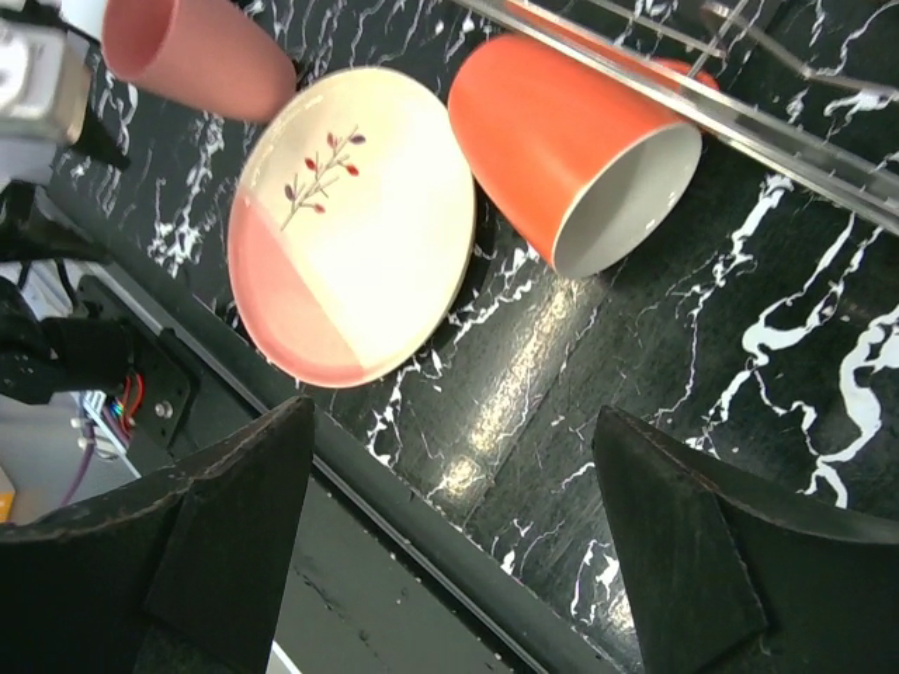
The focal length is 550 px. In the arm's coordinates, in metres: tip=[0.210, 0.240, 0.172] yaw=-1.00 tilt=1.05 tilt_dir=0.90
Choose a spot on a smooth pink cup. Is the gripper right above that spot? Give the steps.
Smooth pink cup: at (194, 52)
Spot straight below the gripper: (605, 403)
Error right in the image ≈ -0.211 m
Error up in the image ≈ 0.212 m
Image right, in the arm's axes = (cos(yaw), sin(yaw)) = (cos(-1.00), sin(-1.00)) = (0.540, -0.841)
Image up, in the arm's axes = (-sin(yaw), cos(yaw)) = (0.841, 0.540)
Move = error right · image right + error up · image up = -0.211 · (0.540, -0.841) + 0.212 · (0.841, 0.540) = (0.064, 0.292) m
New position = tip + move = (0.210, 0.240) + (0.064, 0.292) = (0.274, 0.532) m
Distance to move = √(0.064² + 0.292²) = 0.299 m
Lined up (within 0.02 m)? 0.299 ≥ 0.02, so no
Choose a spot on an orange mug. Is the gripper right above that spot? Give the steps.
Orange mug: at (582, 160)
Spot straight below the gripper: (605, 403)
Error right in the image ≈ 0.017 m (as if seen from straight overhead; perspective puts the point's pixel left of the landing spot)
Error up in the image ≈ 0.096 m
Image right, in the arm's axes = (cos(yaw), sin(yaw)) = (cos(-1.00), sin(-1.00)) = (0.540, -0.841)
Image up, in the arm's axes = (-sin(yaw), cos(yaw)) = (0.841, 0.540)
Move = error right · image right + error up · image up = 0.017 · (0.540, -0.841) + 0.096 · (0.841, 0.540) = (0.090, 0.038) m
New position = tip + move = (0.210, 0.240) + (0.090, 0.038) = (0.300, 0.278) m
Distance to move = √(0.090² + 0.038²) = 0.098 m
Lined up (within 0.02 m)? 0.098 ≥ 0.02, so no
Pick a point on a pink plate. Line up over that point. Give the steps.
Pink plate: at (351, 232)
Spot straight below the gripper: (605, 403)
Error right in the image ≈ -0.161 m
Error up in the image ≈ 0.114 m
Image right, in the arm's axes = (cos(yaw), sin(yaw)) = (cos(-1.00), sin(-1.00)) = (0.540, -0.841)
Image up, in the arm's axes = (-sin(yaw), cos(yaw)) = (0.841, 0.540)
Move = error right · image right + error up · image up = -0.161 · (0.540, -0.841) + 0.114 · (0.841, 0.540) = (0.009, 0.197) m
New position = tip + move = (0.210, 0.240) + (0.009, 0.197) = (0.219, 0.437) m
Distance to move = √(0.009² + 0.197²) = 0.197 m
Already lined up (within 0.02 m)? 0.197 ≥ 0.02, so no
